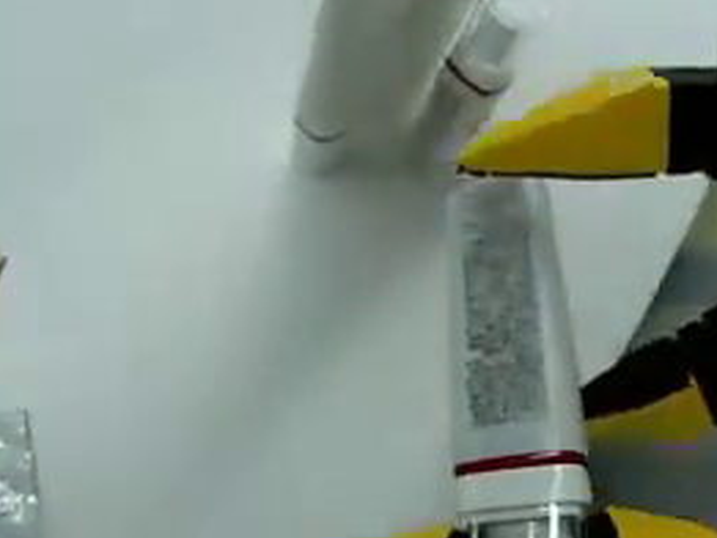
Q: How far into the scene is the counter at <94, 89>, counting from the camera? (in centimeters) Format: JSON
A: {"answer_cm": 31.1}
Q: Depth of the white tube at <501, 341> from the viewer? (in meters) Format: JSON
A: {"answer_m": 0.129}
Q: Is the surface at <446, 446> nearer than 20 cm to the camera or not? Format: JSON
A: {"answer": false}
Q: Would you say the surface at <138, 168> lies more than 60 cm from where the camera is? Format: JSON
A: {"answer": false}
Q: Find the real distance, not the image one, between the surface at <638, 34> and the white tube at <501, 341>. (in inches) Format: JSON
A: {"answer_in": 17.7}
